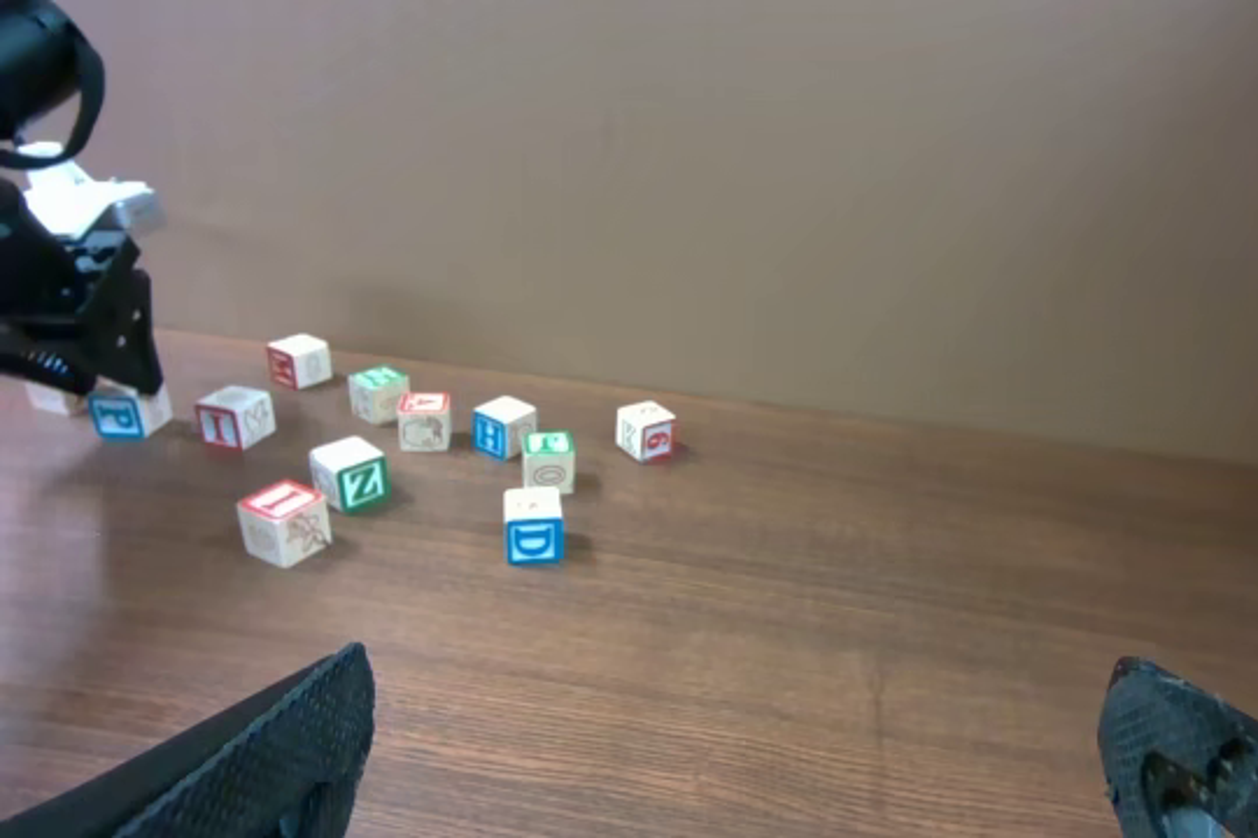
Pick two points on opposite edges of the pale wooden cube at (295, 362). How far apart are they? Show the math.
Actual span: about 4.2 cm
Edge pixels: (272, 368), (330, 354)
Span in the image = sqrt((330 - 272)^2 + (368 - 354)^2) = 60 px
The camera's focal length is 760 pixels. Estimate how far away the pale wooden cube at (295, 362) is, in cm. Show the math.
Depth = focal length * actual span / span in the image = 760 * 4.2 / 60 = 53.2 cm
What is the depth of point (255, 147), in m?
0.57
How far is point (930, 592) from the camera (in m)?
0.42
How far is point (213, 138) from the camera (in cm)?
56.6
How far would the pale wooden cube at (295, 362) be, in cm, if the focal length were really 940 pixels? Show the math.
Depth = focal length * actual span / span in the image = 940 * 4.2 / 60 = 65.8 cm
